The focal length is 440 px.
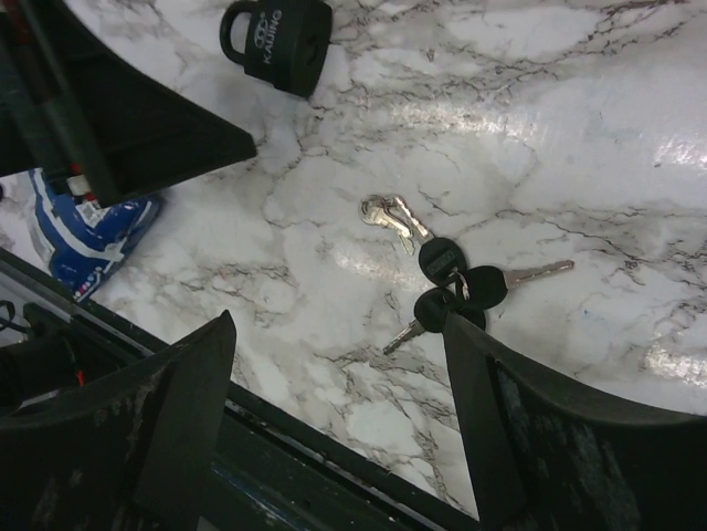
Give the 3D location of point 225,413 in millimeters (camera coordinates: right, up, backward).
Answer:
(-119, -133, -395)

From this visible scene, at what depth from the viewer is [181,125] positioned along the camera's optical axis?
0.704 ft

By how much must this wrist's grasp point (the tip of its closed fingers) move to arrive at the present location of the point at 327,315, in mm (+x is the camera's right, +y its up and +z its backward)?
(-15, -15, -167)

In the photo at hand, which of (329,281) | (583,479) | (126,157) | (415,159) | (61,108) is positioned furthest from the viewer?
(329,281)

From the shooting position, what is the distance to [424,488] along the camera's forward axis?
0.978 ft

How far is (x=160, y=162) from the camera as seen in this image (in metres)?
0.212

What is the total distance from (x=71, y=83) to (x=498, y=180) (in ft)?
0.692

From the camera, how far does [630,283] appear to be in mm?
220

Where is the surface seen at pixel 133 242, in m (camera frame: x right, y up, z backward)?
(-0.206, 0.023, -0.399)

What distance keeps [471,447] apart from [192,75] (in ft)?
1.134

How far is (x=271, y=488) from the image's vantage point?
37.6 centimetres

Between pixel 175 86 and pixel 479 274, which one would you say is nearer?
pixel 479 274

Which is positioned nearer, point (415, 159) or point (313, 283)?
point (415, 159)

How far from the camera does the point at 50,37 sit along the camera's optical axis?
0.564 ft

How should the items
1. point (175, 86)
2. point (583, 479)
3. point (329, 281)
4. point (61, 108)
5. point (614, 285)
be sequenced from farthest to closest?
point (175, 86), point (329, 281), point (614, 285), point (61, 108), point (583, 479)

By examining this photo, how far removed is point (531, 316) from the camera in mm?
246

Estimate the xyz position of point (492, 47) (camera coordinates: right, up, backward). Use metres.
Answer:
(0.074, 0.120, -0.234)

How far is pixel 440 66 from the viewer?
25.0cm

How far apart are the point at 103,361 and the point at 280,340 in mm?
250

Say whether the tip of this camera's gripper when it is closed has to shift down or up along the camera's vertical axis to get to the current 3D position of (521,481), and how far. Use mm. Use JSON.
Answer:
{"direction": "down", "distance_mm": 21}

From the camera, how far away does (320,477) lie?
34.6 centimetres

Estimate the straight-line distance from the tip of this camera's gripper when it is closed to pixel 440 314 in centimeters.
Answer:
12.8

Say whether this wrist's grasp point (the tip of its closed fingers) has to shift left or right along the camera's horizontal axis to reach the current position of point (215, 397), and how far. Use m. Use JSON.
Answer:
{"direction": "left", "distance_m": 0.035}

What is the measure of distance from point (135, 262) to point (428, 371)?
11.98 inches

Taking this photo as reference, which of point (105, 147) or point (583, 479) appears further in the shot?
point (105, 147)

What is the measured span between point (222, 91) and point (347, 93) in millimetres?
112

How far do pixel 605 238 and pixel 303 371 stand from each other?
226 mm
